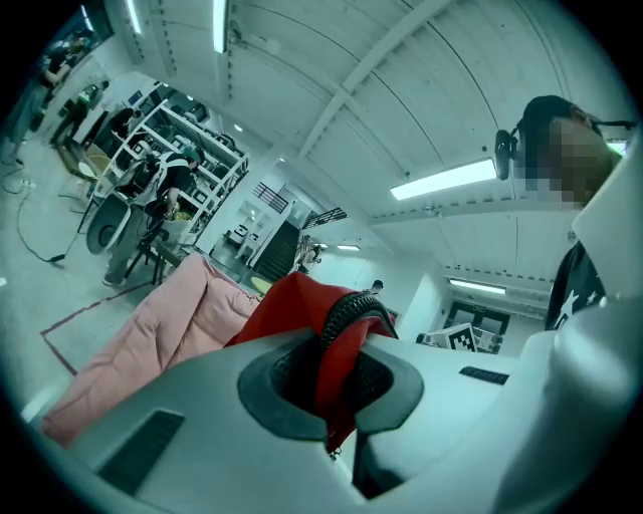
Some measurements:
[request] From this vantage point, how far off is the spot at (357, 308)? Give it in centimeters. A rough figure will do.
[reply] Around 9 centimeters
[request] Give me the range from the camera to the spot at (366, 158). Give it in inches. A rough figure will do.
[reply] Around 79 inches
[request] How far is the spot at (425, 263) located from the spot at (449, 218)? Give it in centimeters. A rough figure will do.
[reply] Around 147 centimeters
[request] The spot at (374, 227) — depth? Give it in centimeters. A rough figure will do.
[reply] Around 338 centimeters
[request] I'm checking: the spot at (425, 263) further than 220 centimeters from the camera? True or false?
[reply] True
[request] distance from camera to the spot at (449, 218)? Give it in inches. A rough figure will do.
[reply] Around 72 inches
